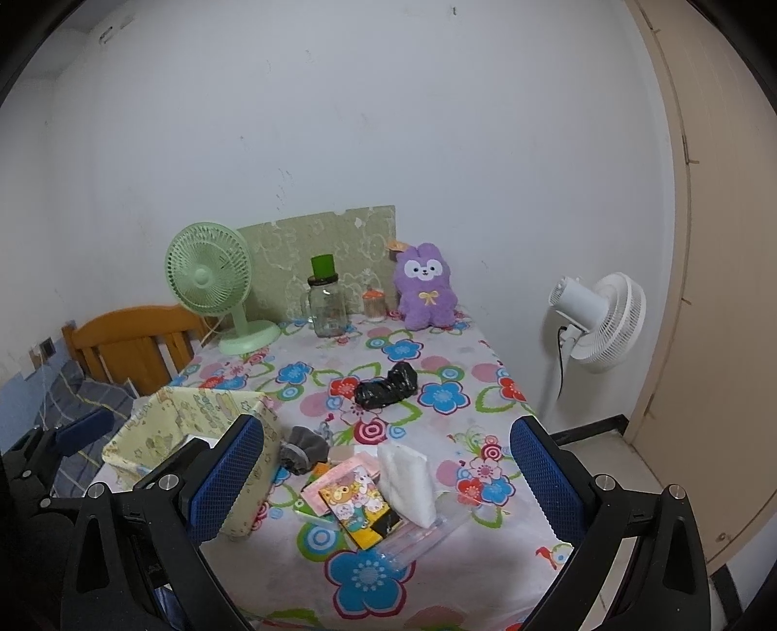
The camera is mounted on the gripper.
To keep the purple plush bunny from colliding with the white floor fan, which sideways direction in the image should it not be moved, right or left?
right

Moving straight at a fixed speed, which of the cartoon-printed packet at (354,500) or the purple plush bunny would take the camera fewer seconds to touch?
the cartoon-printed packet

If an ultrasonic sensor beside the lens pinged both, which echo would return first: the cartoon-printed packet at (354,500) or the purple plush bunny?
the cartoon-printed packet

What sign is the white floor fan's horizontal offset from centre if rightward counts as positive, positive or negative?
positive

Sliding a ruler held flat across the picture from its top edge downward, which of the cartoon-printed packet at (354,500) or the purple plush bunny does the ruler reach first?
the purple plush bunny

